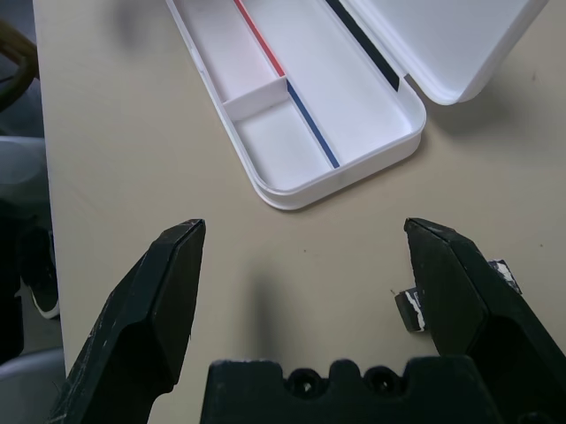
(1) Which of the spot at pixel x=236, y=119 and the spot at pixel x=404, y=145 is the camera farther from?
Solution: The spot at pixel x=236, y=119.
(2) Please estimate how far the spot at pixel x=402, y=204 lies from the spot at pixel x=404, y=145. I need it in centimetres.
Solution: Approximately 2.7 centimetres.
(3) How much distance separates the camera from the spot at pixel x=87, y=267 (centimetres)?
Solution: Approximately 16.8 centimetres.
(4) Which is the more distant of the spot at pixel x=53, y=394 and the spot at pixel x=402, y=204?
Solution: The spot at pixel x=53, y=394.
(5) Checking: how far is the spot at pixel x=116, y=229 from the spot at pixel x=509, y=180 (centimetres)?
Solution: Approximately 18.6 centimetres.
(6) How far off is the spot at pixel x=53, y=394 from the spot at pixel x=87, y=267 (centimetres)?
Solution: Approximately 18.6 centimetres.
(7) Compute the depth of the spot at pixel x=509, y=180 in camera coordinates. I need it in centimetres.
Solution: Approximately 15.3 centimetres.
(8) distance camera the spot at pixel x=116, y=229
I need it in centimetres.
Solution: Approximately 17.4 centimetres.
